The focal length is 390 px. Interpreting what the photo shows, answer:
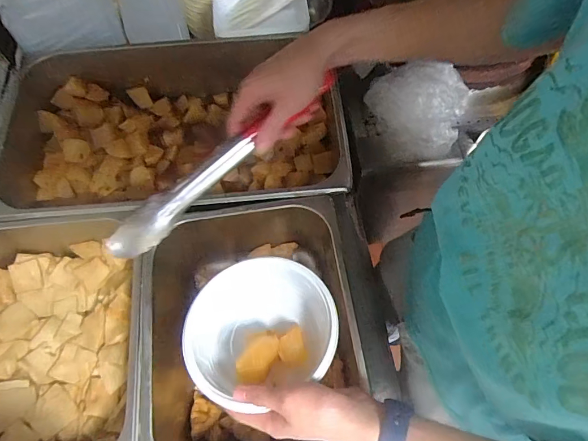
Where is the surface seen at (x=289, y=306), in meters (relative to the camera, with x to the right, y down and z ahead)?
(-0.006, 0.107, 0.482)

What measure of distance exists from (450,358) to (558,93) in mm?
287

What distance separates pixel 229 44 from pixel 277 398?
0.586 m

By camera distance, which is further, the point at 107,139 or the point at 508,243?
the point at 107,139

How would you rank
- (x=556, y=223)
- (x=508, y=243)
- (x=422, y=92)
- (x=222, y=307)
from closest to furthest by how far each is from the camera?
(x=556, y=223)
(x=508, y=243)
(x=222, y=307)
(x=422, y=92)

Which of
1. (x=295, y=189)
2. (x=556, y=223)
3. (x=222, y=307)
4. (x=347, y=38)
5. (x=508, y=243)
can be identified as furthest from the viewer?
(x=295, y=189)

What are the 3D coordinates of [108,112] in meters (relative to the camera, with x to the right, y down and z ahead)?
(-0.345, -0.201, 0.715)

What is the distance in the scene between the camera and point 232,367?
0.460m

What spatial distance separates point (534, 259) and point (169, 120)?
66.9 centimetres

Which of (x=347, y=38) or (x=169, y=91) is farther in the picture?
(x=169, y=91)

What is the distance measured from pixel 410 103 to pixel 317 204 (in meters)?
0.263

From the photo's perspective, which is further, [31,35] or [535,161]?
[31,35]

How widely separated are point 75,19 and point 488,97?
80.0 cm

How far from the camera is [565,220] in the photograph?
24.8 centimetres

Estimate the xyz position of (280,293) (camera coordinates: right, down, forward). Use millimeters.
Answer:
(-17, 91, 480)

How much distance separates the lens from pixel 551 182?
0.256 metres

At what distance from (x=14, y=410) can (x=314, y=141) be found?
570 millimetres

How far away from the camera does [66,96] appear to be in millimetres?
700

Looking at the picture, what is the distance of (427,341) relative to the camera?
45.3 centimetres

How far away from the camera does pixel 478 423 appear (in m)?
0.412

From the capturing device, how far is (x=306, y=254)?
64.1cm

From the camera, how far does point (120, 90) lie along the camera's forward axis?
0.736 meters

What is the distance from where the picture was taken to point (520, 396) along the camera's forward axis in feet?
0.923
